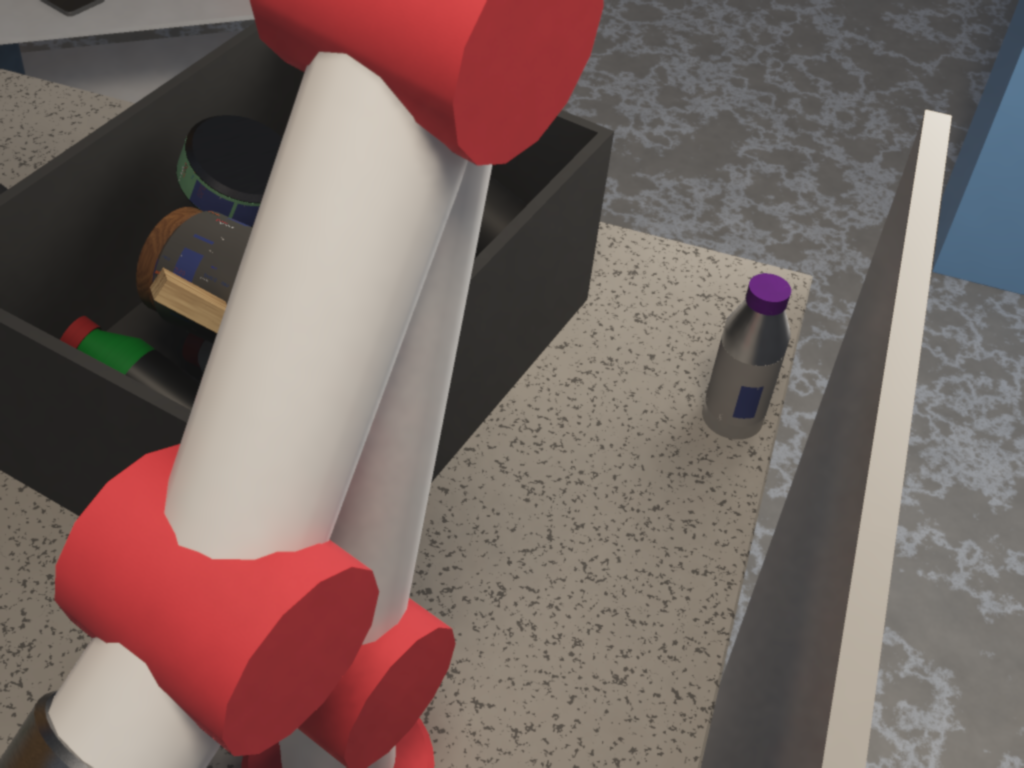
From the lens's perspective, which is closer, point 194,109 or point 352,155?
point 352,155

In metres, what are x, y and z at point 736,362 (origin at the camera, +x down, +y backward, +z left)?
(-0.016, -0.961, -0.162)

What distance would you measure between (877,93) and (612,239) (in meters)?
1.856

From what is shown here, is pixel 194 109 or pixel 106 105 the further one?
pixel 106 105

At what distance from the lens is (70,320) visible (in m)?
0.993

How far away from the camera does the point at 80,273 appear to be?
0.980 metres

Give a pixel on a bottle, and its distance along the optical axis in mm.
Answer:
(749, 359), 953 mm

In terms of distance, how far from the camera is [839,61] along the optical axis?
289.8 centimetres

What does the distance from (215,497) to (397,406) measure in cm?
9.3

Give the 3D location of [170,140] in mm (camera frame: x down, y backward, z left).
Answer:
(-184, -1007, 258)

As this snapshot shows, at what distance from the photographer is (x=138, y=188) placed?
99.8cm

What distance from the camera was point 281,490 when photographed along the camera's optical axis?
47.9 centimetres

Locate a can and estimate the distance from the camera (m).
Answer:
[228,165], 0.956 m

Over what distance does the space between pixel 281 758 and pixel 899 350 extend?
1.474 ft

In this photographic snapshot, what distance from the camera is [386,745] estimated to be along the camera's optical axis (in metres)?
0.682

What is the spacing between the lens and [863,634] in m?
0.687

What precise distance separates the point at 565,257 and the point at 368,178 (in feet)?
1.867

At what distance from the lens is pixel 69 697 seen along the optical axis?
506 mm

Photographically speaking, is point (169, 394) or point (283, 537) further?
point (169, 394)
